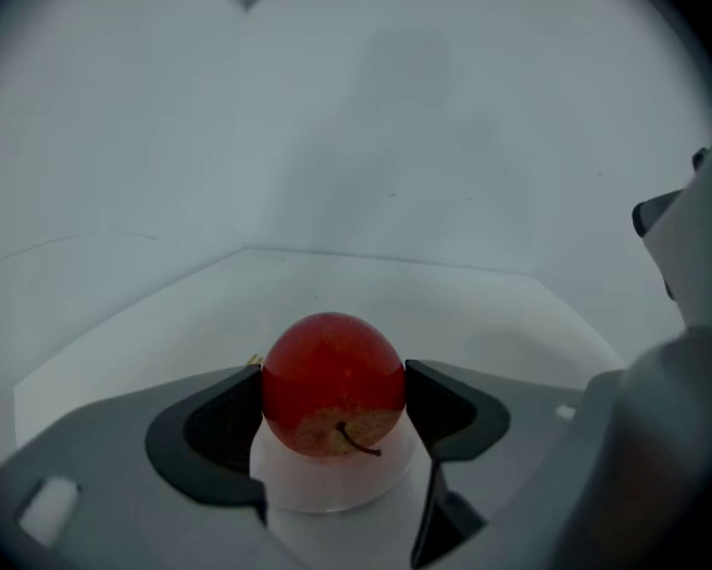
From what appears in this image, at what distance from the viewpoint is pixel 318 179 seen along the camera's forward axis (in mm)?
409

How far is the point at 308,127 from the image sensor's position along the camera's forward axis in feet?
1.16

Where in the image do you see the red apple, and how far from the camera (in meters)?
[333,379], 0.063 meters

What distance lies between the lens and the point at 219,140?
0.33 m

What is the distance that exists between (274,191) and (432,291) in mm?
440

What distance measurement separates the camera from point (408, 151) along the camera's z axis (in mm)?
356

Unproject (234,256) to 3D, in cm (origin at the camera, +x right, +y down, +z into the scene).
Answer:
(-31.6, -7.4, 43.5)

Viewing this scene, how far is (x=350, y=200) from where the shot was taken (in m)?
0.42

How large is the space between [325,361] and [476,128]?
520 millimetres

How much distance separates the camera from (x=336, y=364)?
65mm

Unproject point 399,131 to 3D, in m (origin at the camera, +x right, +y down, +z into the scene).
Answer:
(0.100, -0.331, 0.338)

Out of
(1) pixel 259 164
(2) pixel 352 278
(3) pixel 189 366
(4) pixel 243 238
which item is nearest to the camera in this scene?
(3) pixel 189 366

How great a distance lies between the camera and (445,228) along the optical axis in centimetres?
41.9

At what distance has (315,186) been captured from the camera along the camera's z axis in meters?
0.42

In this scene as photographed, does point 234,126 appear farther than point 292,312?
Yes

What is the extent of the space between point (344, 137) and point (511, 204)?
0.42 meters

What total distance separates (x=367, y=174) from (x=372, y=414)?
1.453 feet

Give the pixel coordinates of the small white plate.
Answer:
[316, 490]
